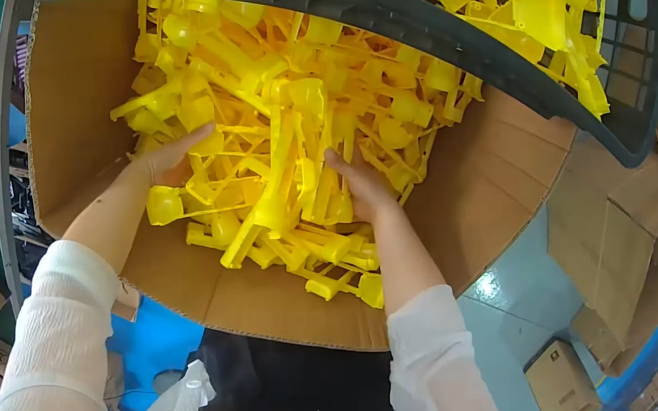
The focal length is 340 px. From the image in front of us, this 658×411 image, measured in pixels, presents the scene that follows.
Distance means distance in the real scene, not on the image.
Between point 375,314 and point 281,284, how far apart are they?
0.472 feet

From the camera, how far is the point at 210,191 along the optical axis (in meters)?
0.423

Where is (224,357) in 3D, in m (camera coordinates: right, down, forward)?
(-0.140, 0.211, 0.424)

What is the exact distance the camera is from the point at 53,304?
0.646 ft

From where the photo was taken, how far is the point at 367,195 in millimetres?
442

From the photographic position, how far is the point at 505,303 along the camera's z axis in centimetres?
135.5

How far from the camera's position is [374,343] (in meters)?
0.425

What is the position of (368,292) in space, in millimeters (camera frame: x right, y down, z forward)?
(61, 128, 502)

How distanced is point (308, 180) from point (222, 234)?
17.6 cm

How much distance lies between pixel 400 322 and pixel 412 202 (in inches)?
12.07

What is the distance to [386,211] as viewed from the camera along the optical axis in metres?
0.429

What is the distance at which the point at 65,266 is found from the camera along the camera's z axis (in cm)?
22.3

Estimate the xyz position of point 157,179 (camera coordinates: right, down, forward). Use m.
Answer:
(-0.218, -0.039, 0.402)

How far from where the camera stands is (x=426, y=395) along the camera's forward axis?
240mm

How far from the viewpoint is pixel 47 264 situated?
0.222 m
